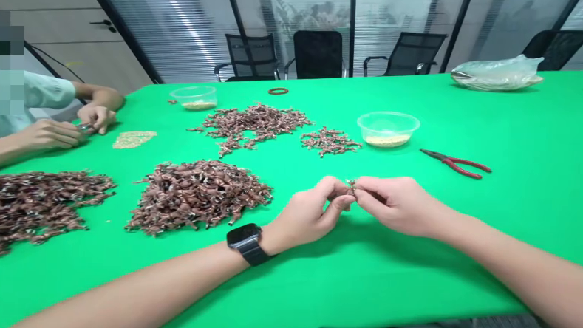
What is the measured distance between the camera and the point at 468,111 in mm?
712

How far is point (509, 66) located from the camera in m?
0.772

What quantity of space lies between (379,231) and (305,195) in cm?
13.3

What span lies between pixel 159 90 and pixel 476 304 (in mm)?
1314

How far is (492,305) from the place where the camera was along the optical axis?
211mm

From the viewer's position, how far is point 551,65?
1280mm

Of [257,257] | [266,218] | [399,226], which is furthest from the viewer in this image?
[266,218]

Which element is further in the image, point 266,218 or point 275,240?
point 266,218

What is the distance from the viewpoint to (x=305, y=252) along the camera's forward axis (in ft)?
0.969

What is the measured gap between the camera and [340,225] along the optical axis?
32.3 cm

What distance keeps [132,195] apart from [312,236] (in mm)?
369

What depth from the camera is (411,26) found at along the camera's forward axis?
4153 millimetres

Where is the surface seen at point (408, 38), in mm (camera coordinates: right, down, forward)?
(1005, -1421, 1964)

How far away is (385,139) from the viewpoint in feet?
1.651

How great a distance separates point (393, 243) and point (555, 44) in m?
2.015

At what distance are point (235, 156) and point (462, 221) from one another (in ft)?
1.531

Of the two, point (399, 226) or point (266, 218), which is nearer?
point (399, 226)

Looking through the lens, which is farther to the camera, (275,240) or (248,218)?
(248,218)

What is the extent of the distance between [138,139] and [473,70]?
3.774 ft

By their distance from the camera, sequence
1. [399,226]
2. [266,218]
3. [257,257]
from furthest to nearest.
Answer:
[266,218], [257,257], [399,226]

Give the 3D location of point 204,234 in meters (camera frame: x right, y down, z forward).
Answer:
(-0.127, 0.143, 0.368)

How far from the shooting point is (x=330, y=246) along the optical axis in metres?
0.296

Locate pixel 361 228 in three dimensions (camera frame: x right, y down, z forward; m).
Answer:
(0.099, 0.124, 0.312)
